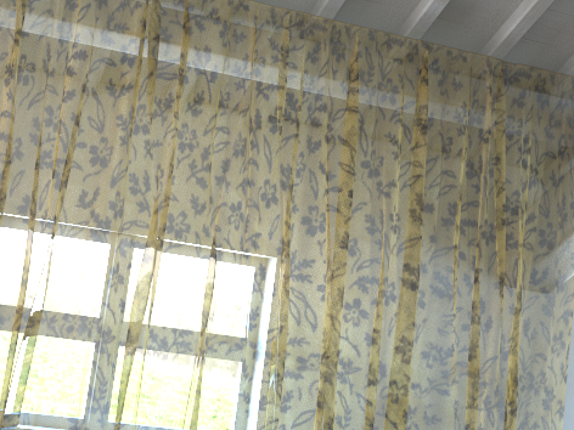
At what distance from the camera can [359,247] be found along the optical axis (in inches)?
401

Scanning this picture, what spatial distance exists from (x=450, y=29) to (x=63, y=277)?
5.86 metres

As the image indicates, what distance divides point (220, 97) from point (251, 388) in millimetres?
2708

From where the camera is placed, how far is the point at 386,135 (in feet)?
34.1

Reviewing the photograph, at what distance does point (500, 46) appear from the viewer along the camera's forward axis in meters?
4.89

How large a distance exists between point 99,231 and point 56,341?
1.08 metres

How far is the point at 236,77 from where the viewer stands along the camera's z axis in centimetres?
1033

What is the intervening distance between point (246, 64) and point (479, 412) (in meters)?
3.66

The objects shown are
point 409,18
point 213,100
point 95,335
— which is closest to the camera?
point 409,18

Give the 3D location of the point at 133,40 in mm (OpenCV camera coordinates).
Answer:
(-1426, -1615, 9853)

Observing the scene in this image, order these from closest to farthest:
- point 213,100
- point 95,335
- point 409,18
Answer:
point 409,18
point 95,335
point 213,100

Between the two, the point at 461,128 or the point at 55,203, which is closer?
the point at 55,203

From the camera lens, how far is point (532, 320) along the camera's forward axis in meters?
10.4

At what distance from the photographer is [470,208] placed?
10.5 m

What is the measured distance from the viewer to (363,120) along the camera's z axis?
1046 centimetres

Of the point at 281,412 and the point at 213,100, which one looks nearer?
the point at 281,412

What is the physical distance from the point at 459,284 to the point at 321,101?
2.16 m

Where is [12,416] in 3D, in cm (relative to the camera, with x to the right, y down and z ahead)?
(-343, 251, 1357)

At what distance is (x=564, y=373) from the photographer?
9097 millimetres

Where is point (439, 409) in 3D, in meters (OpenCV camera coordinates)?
(1.36, 1.74, 9.98)

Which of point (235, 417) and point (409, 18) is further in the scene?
point (235, 417)

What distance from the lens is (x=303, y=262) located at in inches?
396

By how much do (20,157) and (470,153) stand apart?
4.33 m
